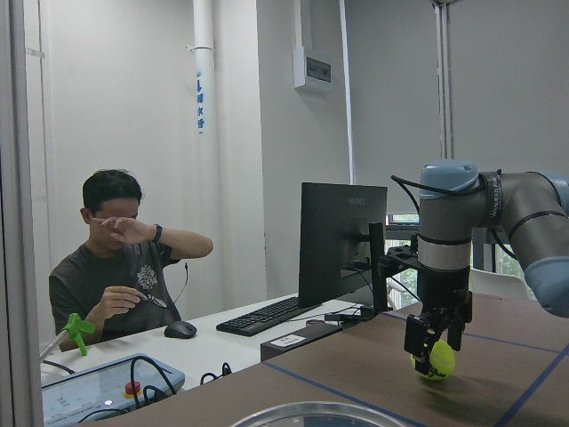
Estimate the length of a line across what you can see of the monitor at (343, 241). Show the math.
True size ≈ 31.6 cm
Opposite edges: (342, 294), (346, 184)
Size in pixels = √((346 − 342)² + (294 − 184)²) = 110 px
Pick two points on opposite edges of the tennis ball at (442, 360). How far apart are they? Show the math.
True size ≈ 6.1 cm
Opposite edges: (430, 380), (450, 347)
Size in pixels = √((450 − 430)² + (380 − 347)²) = 39 px
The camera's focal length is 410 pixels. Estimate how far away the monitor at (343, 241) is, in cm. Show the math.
Depth = focal length × true size / size in pixels = 410 × 31.6 / 110 = 117.8 cm
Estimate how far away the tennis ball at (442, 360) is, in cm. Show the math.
Depth = focal length × true size / size in pixels = 410 × 6.1 / 39 = 64.1 cm
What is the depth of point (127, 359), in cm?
100.4
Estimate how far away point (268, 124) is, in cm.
252.5
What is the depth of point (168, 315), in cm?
153.7
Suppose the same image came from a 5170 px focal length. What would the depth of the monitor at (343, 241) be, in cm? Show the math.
Depth = focal length × true size / size in pixels = 5170 × 31.6 / 110 = 1485.2 cm
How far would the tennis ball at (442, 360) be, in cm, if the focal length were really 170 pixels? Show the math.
Depth = focal length × true size / size in pixels = 170 × 6.1 / 39 = 26.6 cm
